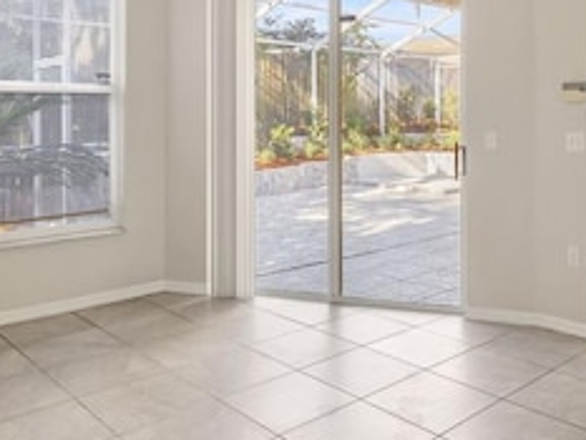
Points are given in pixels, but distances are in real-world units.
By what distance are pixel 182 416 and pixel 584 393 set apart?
73.1 inches

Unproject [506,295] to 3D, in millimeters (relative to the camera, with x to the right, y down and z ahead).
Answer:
(1372, 461, 4063)

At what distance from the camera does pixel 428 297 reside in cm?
449

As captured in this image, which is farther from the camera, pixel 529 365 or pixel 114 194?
pixel 114 194

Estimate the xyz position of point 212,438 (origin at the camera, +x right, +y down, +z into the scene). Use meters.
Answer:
(-0.30, 0.87, 2.88)

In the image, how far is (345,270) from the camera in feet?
15.8

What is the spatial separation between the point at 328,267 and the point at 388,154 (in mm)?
918

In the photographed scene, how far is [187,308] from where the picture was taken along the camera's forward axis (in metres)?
4.74

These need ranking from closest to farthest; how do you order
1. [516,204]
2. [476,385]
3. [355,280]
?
[476,385] < [516,204] < [355,280]

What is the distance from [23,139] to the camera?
15.0ft

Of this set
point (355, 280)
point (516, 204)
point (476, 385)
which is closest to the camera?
point (476, 385)

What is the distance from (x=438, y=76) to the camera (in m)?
4.29

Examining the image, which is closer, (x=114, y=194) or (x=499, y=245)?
(x=499, y=245)

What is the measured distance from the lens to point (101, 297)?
193 inches

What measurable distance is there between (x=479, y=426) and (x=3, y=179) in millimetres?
3360

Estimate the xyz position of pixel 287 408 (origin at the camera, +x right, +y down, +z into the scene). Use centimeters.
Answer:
(0, 83, 311)

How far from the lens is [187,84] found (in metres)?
4.86

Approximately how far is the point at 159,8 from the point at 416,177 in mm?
2298

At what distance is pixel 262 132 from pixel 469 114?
158 cm

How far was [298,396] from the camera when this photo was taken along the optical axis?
323 cm

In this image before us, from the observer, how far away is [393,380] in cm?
334

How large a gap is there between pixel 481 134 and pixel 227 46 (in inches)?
77.2
